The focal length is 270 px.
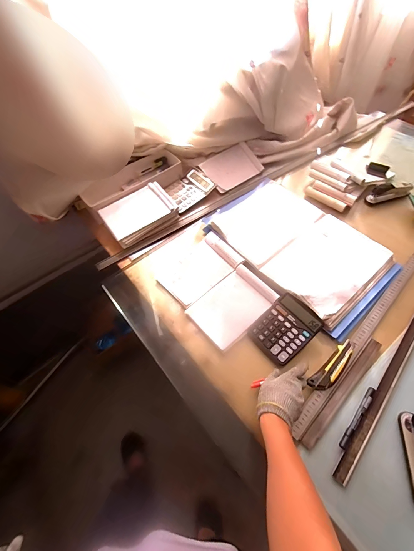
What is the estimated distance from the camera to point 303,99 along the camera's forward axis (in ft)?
3.18

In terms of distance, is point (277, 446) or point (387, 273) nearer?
point (277, 446)

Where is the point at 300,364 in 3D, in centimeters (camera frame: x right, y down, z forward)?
(18.8, 18.0, 54.5)

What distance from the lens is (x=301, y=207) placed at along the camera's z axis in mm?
843

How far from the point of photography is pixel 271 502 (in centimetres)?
36.4

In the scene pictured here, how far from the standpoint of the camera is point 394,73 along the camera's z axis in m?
1.56

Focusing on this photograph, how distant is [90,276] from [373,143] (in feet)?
4.11

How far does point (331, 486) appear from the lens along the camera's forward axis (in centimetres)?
49.6

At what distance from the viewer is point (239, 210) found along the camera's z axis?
846 millimetres

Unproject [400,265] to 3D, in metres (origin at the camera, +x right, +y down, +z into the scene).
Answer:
(0.514, -0.027, 0.720)

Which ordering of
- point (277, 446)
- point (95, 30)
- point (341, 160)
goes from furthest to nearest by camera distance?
1. point (341, 160)
2. point (95, 30)
3. point (277, 446)

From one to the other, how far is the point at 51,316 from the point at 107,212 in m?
0.60

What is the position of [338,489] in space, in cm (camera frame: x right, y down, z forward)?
(23.9, 39.0, 49.2)

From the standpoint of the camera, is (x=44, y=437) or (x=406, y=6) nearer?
(x=44, y=437)

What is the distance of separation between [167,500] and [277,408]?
1025 millimetres

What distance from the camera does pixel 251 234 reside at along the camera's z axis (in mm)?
786

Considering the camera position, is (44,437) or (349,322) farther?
(44,437)

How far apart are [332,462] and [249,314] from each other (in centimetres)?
32.3

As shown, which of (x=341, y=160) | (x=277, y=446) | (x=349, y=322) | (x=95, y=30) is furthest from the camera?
(x=341, y=160)

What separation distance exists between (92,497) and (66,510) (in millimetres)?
98

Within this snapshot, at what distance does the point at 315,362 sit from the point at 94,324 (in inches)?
40.49

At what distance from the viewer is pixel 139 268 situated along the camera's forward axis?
759mm

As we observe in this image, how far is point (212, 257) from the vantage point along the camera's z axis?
750mm
